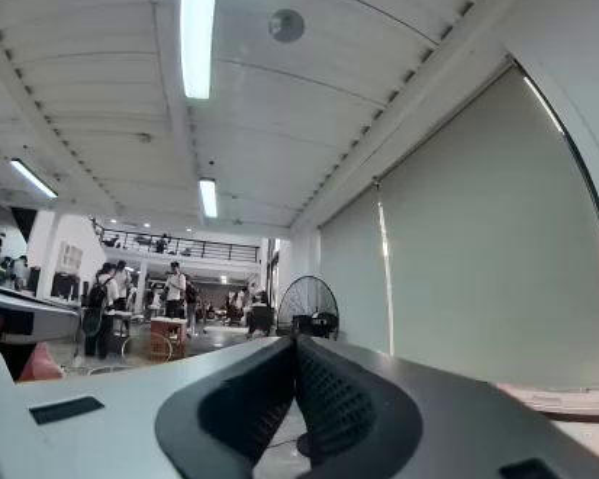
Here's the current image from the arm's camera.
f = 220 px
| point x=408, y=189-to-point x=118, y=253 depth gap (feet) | 11 |
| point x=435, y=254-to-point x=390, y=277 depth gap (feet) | 2 |
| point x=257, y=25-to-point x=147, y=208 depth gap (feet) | 10 |
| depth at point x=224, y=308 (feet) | 20 |
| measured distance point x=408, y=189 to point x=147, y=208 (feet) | 17 |
